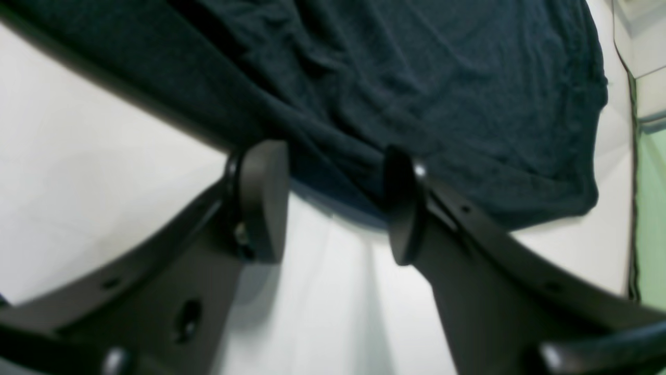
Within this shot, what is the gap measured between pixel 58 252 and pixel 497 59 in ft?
0.948

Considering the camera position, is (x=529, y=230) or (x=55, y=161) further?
(x=529, y=230)

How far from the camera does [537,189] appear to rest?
0.221 metres

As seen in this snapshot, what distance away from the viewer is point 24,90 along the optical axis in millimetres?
95

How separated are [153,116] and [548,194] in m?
0.269

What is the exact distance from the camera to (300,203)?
13.6cm

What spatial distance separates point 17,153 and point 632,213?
1.559 ft

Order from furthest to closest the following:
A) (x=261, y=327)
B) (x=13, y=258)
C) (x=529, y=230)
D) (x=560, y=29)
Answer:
(x=560, y=29) → (x=529, y=230) → (x=261, y=327) → (x=13, y=258)

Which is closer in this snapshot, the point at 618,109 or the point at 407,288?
the point at 407,288

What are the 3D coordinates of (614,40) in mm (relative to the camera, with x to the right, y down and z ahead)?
(364, -192, 363)

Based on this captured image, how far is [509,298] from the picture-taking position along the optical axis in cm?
5.7

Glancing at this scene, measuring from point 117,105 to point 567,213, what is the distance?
12.11 inches

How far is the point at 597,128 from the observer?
0.289 meters

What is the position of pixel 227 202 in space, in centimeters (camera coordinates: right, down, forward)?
(-3.1, 0.4, 8.2)

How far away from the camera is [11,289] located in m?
0.086

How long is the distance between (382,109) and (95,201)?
0.139 m

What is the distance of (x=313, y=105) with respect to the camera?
0.147m

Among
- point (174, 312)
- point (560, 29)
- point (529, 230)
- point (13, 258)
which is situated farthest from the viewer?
point (560, 29)

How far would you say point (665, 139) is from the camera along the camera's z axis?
37.3 centimetres

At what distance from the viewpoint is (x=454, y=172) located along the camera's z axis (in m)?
0.184

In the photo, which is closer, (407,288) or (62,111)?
(62,111)

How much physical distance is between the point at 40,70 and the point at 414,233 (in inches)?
5.49

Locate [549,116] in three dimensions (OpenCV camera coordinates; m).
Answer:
(0.190, -0.064, 0.250)
